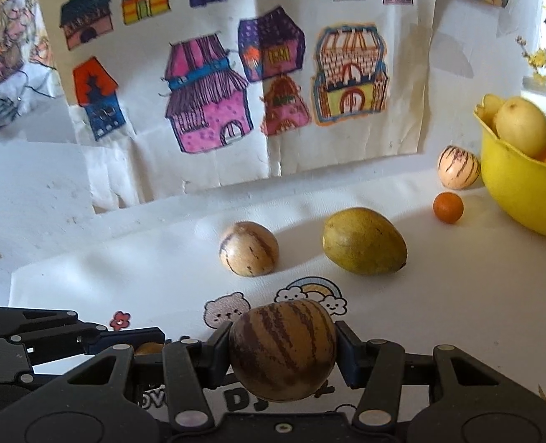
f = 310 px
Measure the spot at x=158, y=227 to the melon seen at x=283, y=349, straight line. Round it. 27cm
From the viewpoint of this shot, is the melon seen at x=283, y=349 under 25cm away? yep
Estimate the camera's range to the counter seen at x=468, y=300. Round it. 22cm
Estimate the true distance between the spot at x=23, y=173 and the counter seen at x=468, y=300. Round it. 46cm
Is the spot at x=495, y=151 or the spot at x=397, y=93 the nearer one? the spot at x=495, y=151
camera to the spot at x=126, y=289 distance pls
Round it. 27cm
